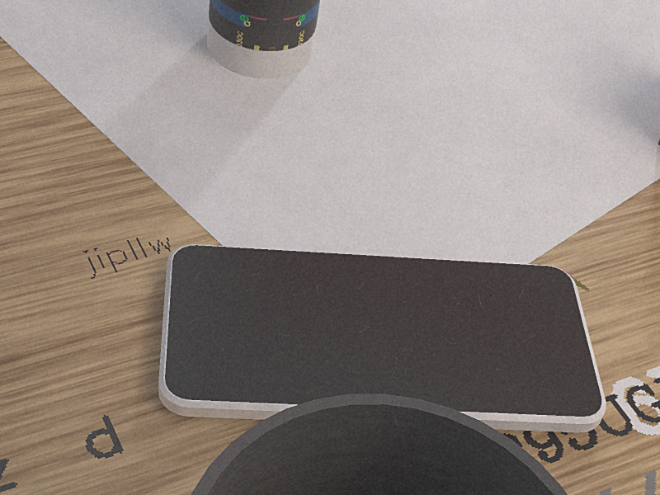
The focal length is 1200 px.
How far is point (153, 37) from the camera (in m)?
0.539
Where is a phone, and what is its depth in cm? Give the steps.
Location: (375, 336)
Edges: (162, 328), (593, 354)
Span in the image = √((593 − 162)² + (354 − 328)²) = 432 px
Physical span ≈ 15.3 cm
Distance = focal length × physical span ÷ span in the image = 1200 × 15.3 ÷ 432 = 42.5 cm
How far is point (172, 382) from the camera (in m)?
0.396
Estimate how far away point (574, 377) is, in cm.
42.1
